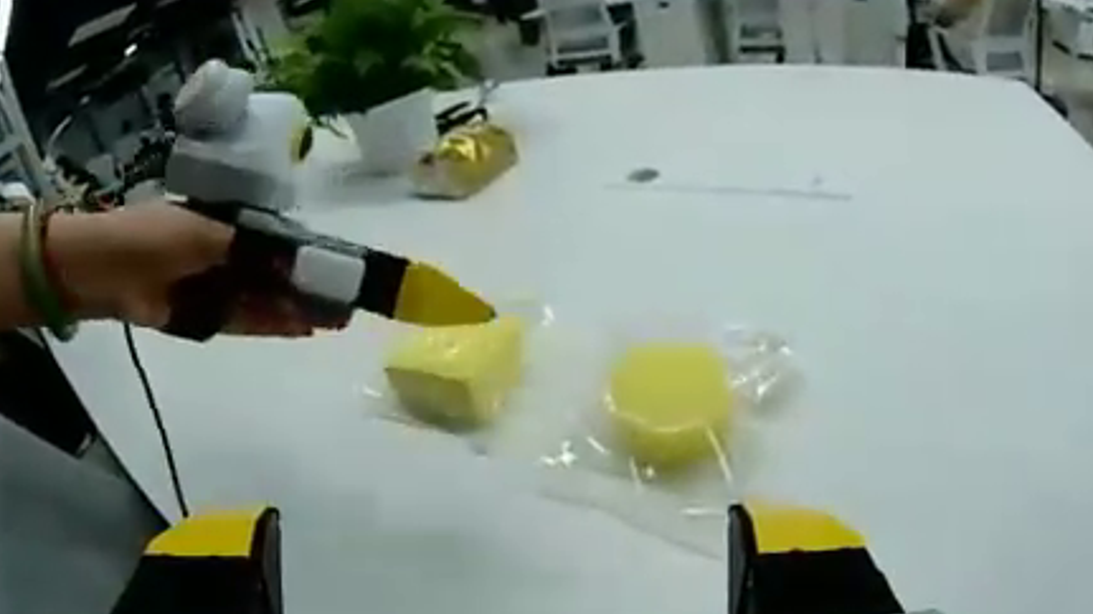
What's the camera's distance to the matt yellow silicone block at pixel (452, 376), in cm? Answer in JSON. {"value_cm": 35.3}
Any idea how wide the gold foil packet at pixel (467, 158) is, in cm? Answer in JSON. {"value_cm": 9.0}
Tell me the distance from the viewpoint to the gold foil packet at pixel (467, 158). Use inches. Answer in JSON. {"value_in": 28.2}
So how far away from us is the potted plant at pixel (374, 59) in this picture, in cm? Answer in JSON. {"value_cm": 74.8}
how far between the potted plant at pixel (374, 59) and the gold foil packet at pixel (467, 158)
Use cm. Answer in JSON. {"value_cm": 22.6}
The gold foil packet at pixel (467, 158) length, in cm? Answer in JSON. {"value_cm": 15.2}
